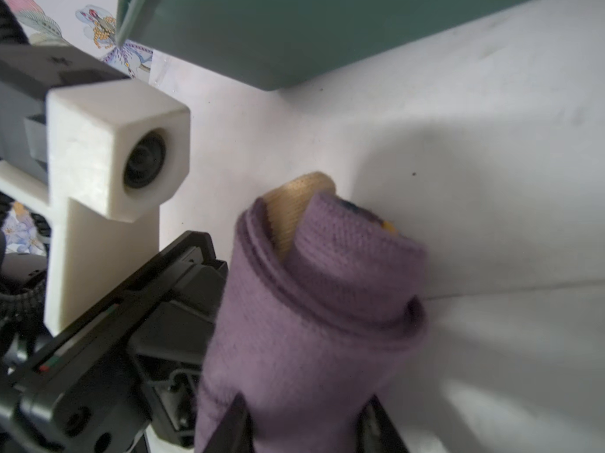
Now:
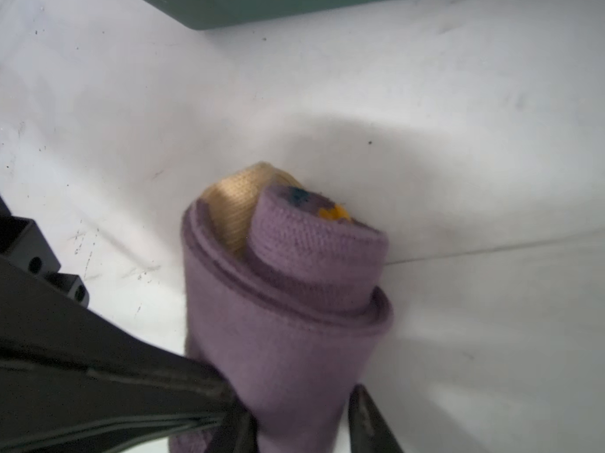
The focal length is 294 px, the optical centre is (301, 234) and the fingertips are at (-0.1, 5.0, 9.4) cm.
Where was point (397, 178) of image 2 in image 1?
[445, 206]
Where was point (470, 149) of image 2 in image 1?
[523, 171]
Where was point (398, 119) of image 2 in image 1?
[445, 146]
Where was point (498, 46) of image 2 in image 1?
[549, 58]
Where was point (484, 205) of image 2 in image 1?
[542, 234]
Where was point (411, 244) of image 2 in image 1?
[461, 276]
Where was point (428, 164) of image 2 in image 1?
[477, 189]
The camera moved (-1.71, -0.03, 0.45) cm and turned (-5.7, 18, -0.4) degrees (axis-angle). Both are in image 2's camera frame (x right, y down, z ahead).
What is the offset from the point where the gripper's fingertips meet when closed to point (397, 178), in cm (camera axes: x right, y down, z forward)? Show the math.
In image 1: (445, 206)
Lens distortion: small
Corrected for the turn = (445, 206) rotated by (5.7, -18, 0.4) degrees = (344, 181)
Disparity in x = 344 − 397 = -53 px
Pixels from centre = 344 − 301 = 43 px
Depth = (focal length × move right − pixels from centre × move ahead) / disparity = (294 × (-1.71) − 43 × 0.45) / (-53) = (-502.74 − 19.35) / (-53) = -522.09 / (-53) = 9.9 cm
Right of the camera = (x − centre x) × depth / focal length = (397 − 301) × 9.9 / 294 = 3.2 cm
Down from the camera = (y − centre y) × depth / focal length = (178 − 234) × 9.9 / 294 = -1.9 cm
Offset = (right, down, depth) − fingertips = (3.2, -1.9, 9.9) − (-0.1, 5.0, 9.4) = (3.3, -6.9, 0.5) cm
Between the fingers? no
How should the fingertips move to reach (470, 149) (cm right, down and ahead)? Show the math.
In image 1: (523, 171)
Lens distortion: small
Corrected for the turn = (523, 171) rotated by (5.7, -18, 0.4) degrees = (406, 153)
Disparity in x = 406 − 470 = -64 px
Pixels from centre = 406 − 301 = 105 px
Depth = (focal length × move right − pixels from centre × move ahead) / disparity = (294 × (-1.71) − 105 × 0.45) / (-64) = (-502.74 − 47.25) / (-64) = -549.99 / (-64) = 8.6 cm
Right of the camera ≈ 5.0 cm
Down from the camera ≈ -2.3 cm
Offset = (right, down, depth) − fingertips = (5.0, -2.3, 8.6) − (-0.1, 5.0, 9.4) = (5.1, -7.3, -0.8) cm
Between the fingers? no
